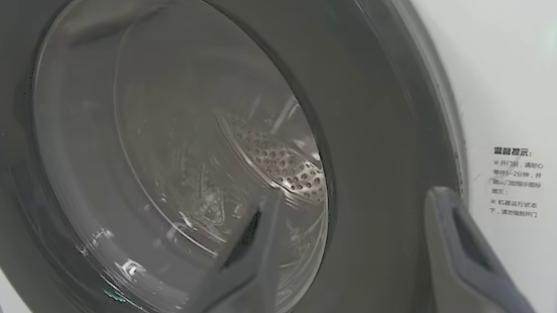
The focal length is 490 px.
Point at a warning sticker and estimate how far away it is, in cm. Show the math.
Position in the image: (514, 189)
Endpoints: (514, 217), (518, 147)
Span in the image = √((518 − 514)² + (217 − 147)²) = 70 px
Physical span ≈ 4.5 cm
Distance = focal length × physical span ÷ span in the image = 490 × 4.5 ÷ 70 = 31.5 cm
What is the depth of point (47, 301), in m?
0.459
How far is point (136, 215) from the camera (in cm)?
46.6
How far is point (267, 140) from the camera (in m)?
0.387
